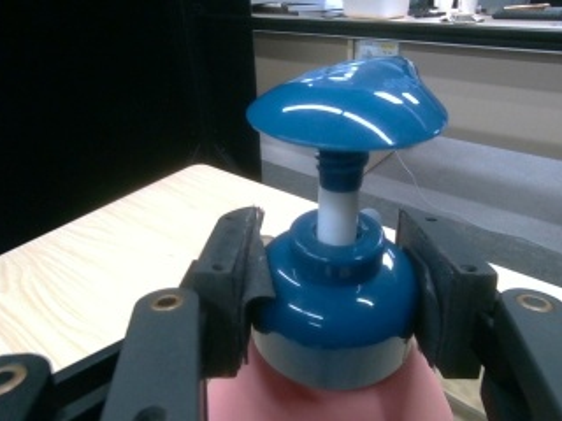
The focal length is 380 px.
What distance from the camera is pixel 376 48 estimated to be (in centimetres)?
151.6

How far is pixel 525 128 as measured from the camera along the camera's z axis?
1.348 m

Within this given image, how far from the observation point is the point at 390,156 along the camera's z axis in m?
2.136

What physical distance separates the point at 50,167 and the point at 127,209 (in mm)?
608

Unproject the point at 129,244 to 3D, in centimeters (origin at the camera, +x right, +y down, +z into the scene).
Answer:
(-19.9, 4.5, 50.6)

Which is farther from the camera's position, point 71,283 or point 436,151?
point 436,151

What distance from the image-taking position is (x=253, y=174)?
157.5cm

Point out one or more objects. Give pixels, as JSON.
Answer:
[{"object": "white stem", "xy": [336, 211]}]

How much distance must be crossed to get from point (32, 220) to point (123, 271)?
2.456ft

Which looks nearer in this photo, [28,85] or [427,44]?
[28,85]

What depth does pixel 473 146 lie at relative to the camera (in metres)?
2.205

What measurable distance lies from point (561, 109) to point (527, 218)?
50.6 centimetres

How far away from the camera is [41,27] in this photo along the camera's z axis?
0.942 metres

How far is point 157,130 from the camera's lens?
1351 millimetres

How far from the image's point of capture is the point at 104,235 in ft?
1.721

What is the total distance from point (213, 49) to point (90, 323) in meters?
1.191

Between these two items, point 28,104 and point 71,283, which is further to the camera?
point 28,104

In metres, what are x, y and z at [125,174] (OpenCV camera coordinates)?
(-0.513, -0.119, 1.273)
